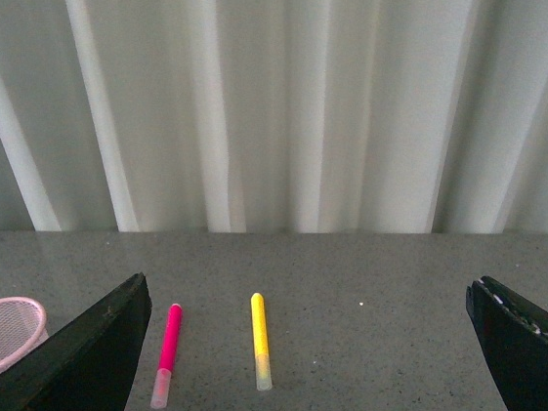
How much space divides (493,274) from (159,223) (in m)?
0.531

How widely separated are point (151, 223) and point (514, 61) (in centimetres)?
60.0

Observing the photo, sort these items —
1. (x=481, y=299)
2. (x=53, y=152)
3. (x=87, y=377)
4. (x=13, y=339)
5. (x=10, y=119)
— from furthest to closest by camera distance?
(x=53, y=152), (x=10, y=119), (x=13, y=339), (x=481, y=299), (x=87, y=377)

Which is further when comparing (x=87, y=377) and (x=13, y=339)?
(x=13, y=339)

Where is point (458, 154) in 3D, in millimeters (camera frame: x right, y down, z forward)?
(294, -81, 619)

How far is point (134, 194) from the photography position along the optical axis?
2.041ft

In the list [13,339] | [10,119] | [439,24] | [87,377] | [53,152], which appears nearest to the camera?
[87,377]

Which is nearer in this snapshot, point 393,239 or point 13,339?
point 13,339

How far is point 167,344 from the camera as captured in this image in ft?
1.441

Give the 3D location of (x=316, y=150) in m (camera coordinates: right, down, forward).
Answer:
(0.062, -0.082, 0.580)

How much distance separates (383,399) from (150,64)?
0.508 m

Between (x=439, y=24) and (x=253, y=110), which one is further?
(x=253, y=110)

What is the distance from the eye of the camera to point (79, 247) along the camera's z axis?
0.621 m

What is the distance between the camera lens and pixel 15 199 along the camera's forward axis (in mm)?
677

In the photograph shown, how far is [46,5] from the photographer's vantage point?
1.666 feet

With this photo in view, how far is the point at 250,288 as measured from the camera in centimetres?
53.4

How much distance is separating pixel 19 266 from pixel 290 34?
52.3 centimetres

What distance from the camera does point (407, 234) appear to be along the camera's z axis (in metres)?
0.650

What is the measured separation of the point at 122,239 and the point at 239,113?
0.287 m

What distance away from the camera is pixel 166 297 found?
0.520m

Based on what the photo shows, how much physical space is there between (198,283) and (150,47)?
33.5 cm

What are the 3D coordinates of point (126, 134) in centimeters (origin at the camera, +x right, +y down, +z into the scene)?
(-21.8, -10.5, 56.9)

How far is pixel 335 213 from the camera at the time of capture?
0.655 metres
